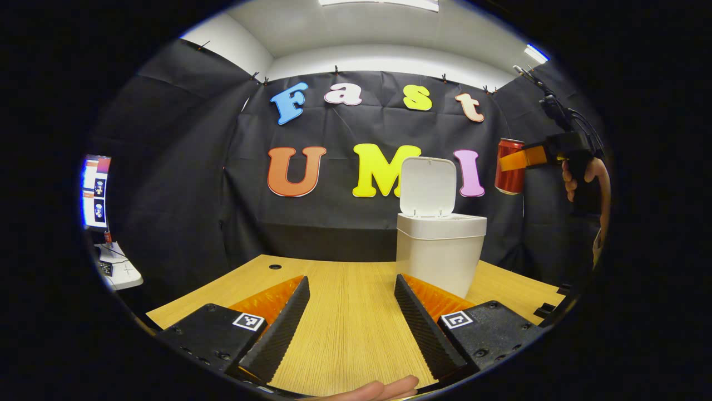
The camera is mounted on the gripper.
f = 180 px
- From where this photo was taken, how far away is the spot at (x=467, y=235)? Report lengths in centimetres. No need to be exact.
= 32
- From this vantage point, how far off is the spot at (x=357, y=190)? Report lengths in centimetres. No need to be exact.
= 80
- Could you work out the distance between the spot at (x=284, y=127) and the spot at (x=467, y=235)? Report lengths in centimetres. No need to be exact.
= 94
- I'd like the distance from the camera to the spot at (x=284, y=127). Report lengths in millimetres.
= 795
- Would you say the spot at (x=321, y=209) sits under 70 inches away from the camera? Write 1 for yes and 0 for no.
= 1
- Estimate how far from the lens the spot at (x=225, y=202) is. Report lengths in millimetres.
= 745
